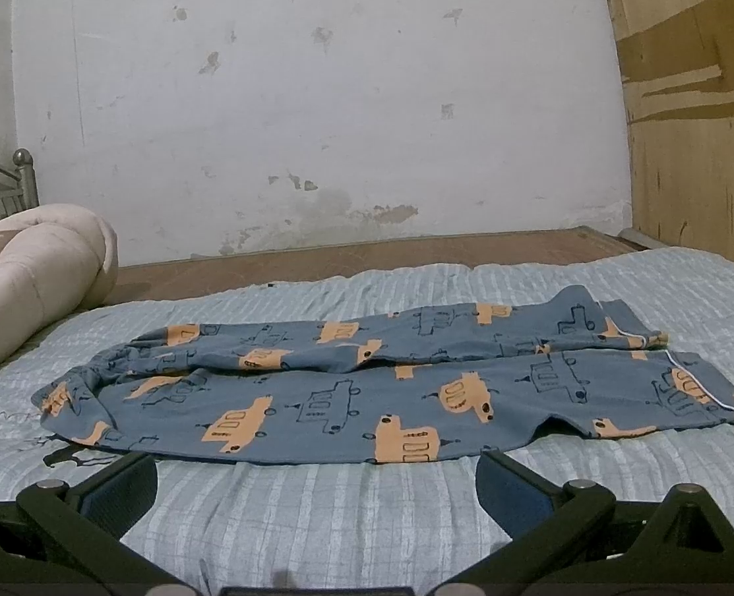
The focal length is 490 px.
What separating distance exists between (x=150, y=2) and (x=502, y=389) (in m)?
1.887

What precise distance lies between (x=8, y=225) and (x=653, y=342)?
125.9 cm

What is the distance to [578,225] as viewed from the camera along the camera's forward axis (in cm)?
154.5

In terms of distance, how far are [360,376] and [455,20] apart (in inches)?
56.54

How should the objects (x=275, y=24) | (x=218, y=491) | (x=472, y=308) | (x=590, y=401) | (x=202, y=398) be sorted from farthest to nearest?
1. (x=275, y=24)
2. (x=472, y=308)
3. (x=202, y=398)
4. (x=590, y=401)
5. (x=218, y=491)

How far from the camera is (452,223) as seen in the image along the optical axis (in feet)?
5.266

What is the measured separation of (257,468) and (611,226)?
157.6cm

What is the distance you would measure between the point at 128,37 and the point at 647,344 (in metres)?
1.931

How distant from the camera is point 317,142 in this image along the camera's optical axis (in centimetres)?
158.6

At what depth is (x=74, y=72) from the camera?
159.3 centimetres

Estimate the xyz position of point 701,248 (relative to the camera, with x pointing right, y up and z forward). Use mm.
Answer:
(850, 141, 1030)

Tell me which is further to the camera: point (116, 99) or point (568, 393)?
point (116, 99)

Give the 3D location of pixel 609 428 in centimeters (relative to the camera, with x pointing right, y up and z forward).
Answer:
(15.8, -8.0, 28.1)

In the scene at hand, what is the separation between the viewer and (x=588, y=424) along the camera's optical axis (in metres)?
0.285

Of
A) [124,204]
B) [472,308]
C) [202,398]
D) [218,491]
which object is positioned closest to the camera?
[218,491]

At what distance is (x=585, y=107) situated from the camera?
4.729 ft

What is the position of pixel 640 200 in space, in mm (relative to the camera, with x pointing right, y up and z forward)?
(896, 330, 1408)

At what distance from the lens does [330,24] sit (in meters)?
1.474

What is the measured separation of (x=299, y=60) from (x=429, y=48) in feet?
1.430

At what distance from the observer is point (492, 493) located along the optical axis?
12.0 centimetres

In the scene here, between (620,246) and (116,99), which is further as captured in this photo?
(116,99)

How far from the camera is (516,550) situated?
0.066m

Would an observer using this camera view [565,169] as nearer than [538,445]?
No
